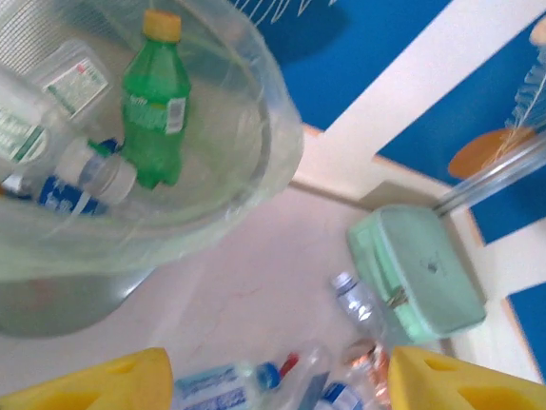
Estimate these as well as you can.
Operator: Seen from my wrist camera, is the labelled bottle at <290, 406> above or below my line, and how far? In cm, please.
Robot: 32.2 down
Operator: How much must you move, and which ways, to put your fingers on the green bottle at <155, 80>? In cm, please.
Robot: 10.5 to the left / 4.8 up / 27.2 forward
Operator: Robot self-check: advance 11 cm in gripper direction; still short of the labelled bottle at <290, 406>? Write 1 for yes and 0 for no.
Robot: 1
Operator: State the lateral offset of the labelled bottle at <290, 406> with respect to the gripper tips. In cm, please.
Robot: 1.7 to the right
